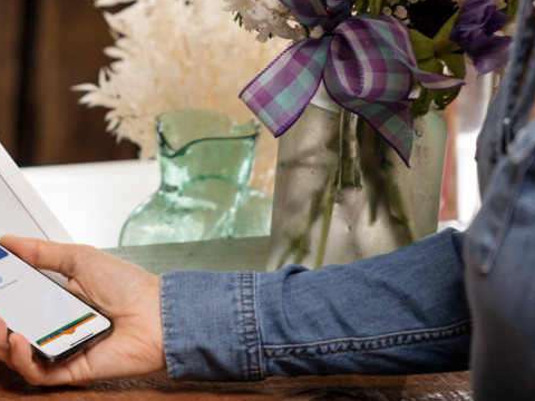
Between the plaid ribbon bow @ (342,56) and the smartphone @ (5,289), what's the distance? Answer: ~27.7cm
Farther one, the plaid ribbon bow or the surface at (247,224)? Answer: The surface at (247,224)
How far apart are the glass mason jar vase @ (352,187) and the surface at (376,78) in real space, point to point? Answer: ~12.0cm
